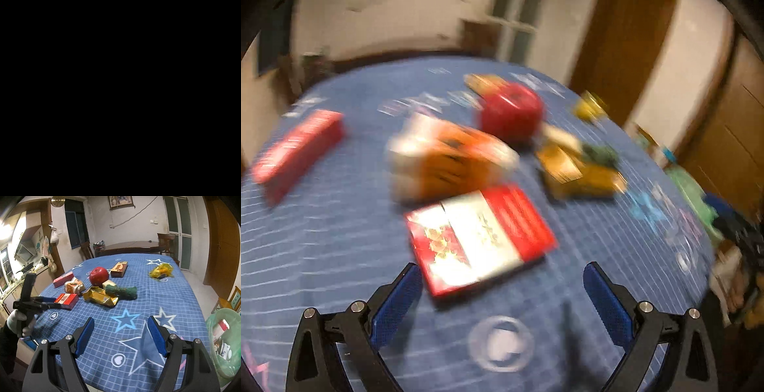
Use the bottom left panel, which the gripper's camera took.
(1) distance camera the table @ x=173, y=292
(Unit: mm) A rough figure will do.
Solution: Approximately 261 millimeters.
(2) in the picture how much farther away point x=149, y=290 is than point x=108, y=365
(Unit: mm) A rough figure will do.
Solution: Approximately 159 millimeters.
(3) How far would I have to move to get from the red apple @ x=98, y=276 to the table @ x=173, y=292 in a straight line, in mm? A rough figure will do.
Solution: Approximately 256 millimeters.
(4) How much distance lies between point x=182, y=287 and point x=108, y=365, point to point, in mm? A rough figure will do.
Solution: Approximately 317 millimeters.
(5) Of the two, the red apple @ x=98, y=276 and point x=104, y=219, which is closest to the camera?
Solution: The red apple @ x=98, y=276.
(6) Need the camera-distance difference: point x=182, y=287 minus point x=68, y=321. (Unit: mm) A rough figure will do.
Solution: Approximately 51 millimeters.
